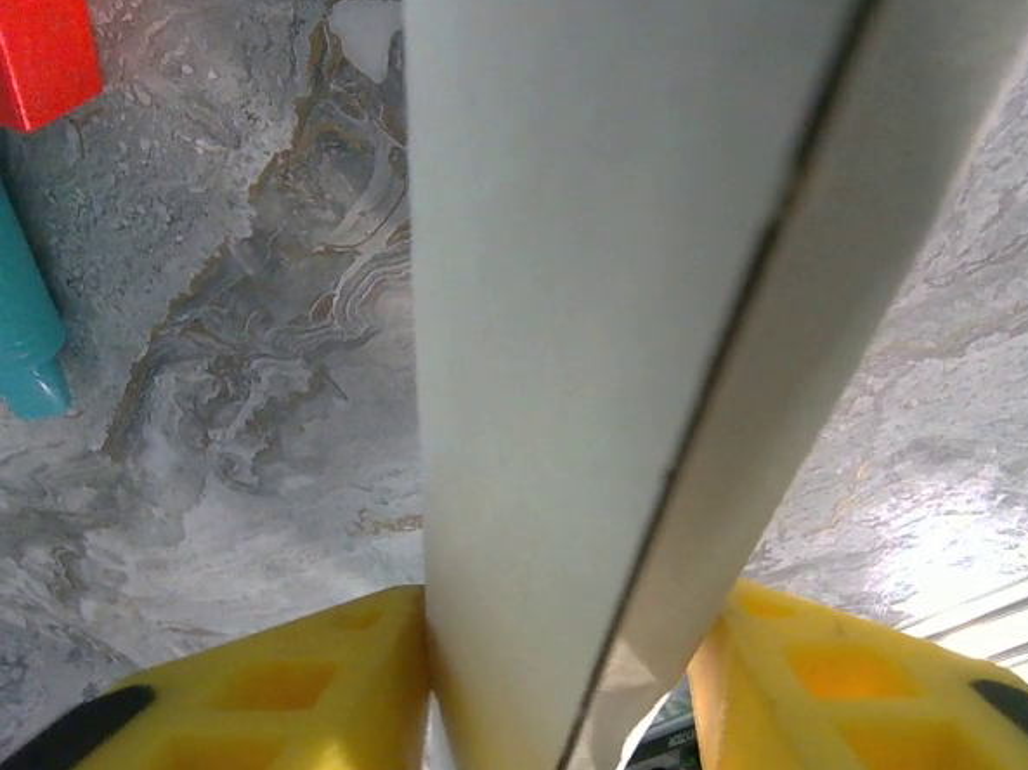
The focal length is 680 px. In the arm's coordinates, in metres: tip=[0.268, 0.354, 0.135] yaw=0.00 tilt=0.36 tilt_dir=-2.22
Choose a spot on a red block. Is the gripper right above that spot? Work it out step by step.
Red block: at (39, 28)
Spot straight below the gripper: (655, 197)
Gap right in the image ≈ -0.146 m
Gap up in the image ≈ 0.043 m
Image right, in the arm's axes = (cos(yaw), sin(yaw)) = (cos(0.00), sin(0.00)) = (1.000, 0.000)
Image up, in the arm's axes = (-sin(yaw), cos(yaw)) = (0.000, 1.000)
Move = gap right × image right + gap up × image up = -0.146 × (1.000, 0.000) + 0.043 × (0.000, 1.000) = (-0.146, 0.043) m
Target = tip + move = (0.268, 0.354) + (-0.146, 0.043) = (0.122, 0.397) m
Length of the move = √((-0.146)² + 0.043²) = 0.152 m
Lined up (within 0.02 m)? 0.152 ≥ 0.02, so no
